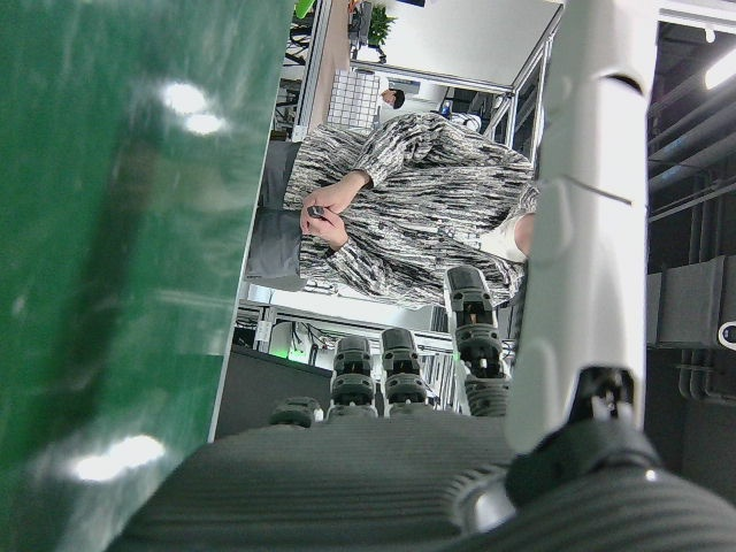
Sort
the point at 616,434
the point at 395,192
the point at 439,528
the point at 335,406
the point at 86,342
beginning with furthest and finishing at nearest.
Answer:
the point at 395,192 → the point at 335,406 → the point at 86,342 → the point at 616,434 → the point at 439,528

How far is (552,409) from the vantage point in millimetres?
126

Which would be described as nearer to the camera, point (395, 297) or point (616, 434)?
point (616, 434)

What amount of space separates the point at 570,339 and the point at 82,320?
0.126 metres

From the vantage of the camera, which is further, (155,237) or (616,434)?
(155,237)

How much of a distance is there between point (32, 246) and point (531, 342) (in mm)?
121

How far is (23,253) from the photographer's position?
0.397 feet

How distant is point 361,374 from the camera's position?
0.257 meters

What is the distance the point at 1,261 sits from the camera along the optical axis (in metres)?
0.116

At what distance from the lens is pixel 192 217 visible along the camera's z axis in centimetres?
20.0

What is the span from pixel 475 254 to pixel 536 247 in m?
1.307

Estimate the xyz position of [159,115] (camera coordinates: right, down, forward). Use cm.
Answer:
(-6.6, -5.1, 16.6)

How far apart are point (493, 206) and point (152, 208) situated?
4.238 ft

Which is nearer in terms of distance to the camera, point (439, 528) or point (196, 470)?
point (439, 528)

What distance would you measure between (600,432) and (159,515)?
0.335 ft

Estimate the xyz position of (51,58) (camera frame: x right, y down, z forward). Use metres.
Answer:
(-0.072, -0.050, 0.120)

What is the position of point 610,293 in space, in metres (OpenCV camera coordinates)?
(0.058, 0.003, 0.127)

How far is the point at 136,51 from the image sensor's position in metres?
0.148

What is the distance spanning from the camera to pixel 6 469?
0.126 metres

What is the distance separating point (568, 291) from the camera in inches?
5.04

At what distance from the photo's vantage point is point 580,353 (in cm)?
12.5

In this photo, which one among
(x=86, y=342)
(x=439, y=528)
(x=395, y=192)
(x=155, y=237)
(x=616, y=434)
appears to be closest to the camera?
(x=439, y=528)

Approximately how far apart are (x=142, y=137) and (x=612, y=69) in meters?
0.134
